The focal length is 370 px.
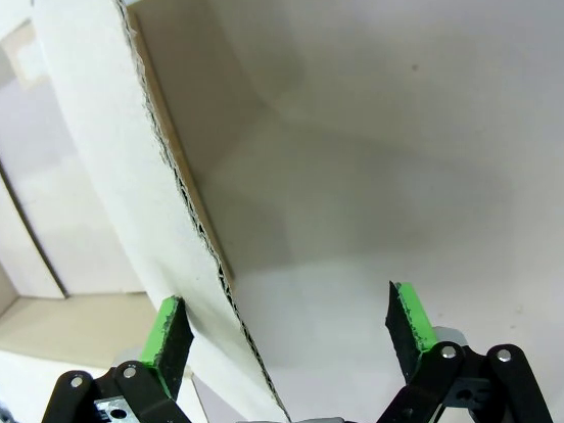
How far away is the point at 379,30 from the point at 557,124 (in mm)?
146

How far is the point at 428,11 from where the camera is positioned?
203mm

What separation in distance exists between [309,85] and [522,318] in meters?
0.285

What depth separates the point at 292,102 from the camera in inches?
9.84

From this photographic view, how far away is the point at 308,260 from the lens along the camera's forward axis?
1.011 ft

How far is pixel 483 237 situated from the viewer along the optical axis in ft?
0.874

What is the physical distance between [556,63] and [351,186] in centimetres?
18.0

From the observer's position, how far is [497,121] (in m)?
0.225

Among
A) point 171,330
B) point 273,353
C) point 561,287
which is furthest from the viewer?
point 273,353

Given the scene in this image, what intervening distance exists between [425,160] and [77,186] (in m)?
0.302

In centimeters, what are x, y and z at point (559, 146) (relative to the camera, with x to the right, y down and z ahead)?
(20.6, -4.8, 22.0)

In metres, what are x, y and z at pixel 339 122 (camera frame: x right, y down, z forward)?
(0.040, -0.061, 0.250)

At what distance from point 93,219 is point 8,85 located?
0.163 metres

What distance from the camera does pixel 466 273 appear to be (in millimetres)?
284

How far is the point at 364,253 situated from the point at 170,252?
0.192 meters

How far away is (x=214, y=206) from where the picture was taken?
0.989 feet

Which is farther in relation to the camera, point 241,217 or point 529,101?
point 241,217

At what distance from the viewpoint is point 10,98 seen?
28.6 cm

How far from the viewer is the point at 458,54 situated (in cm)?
21.1

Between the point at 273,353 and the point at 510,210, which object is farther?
the point at 273,353

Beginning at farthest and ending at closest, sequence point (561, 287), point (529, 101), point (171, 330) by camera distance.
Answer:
point (561, 287) → point (529, 101) → point (171, 330)

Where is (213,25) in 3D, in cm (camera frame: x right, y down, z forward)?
(-4.7, -12.9, 23.3)

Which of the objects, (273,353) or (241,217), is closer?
(241,217)
